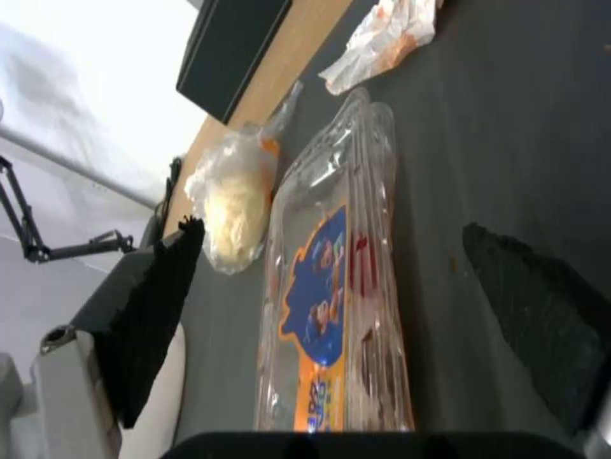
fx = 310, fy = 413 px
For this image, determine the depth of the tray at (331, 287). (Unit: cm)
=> 15.7cm
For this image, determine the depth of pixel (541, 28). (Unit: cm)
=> 14.7cm
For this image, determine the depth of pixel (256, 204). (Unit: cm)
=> 29.3cm
